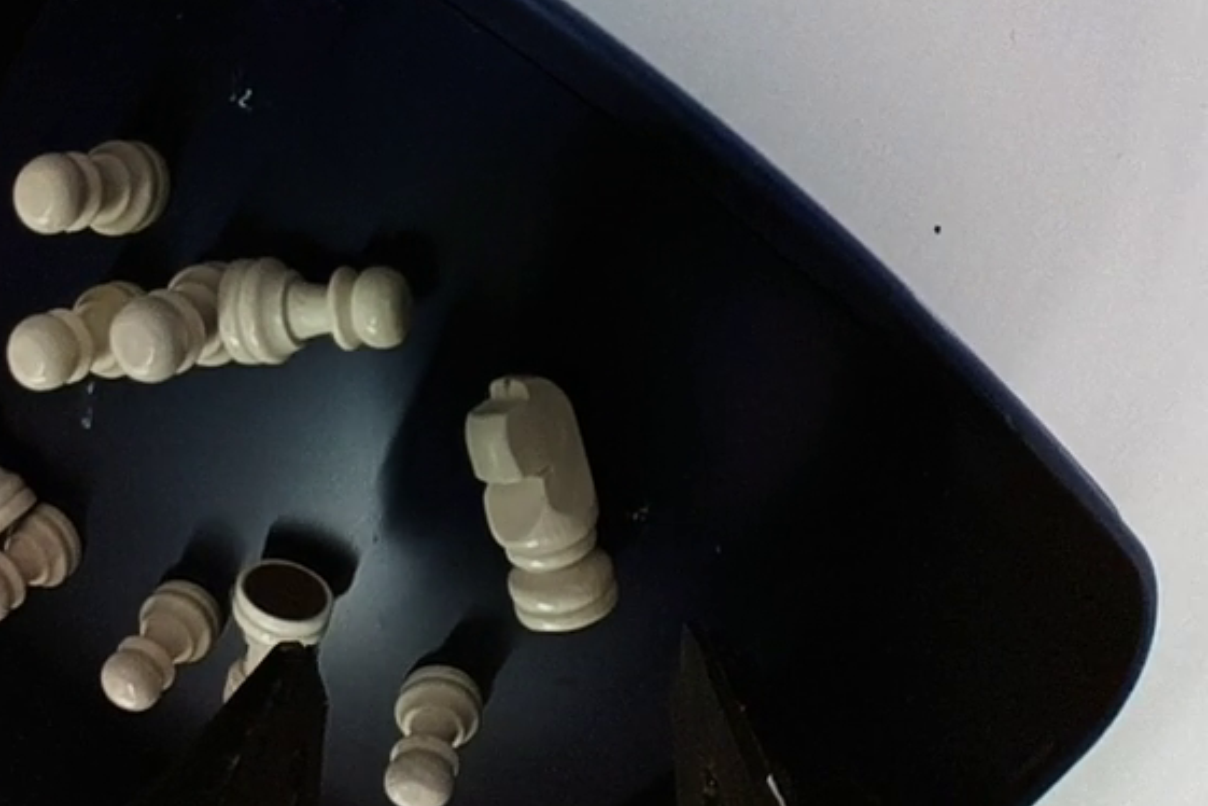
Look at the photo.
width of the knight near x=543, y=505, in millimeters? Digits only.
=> 17
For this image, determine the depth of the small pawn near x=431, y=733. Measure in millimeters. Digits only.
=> 110
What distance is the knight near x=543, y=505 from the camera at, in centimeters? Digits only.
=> 10.1
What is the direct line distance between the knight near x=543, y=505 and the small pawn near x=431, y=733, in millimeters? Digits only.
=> 49
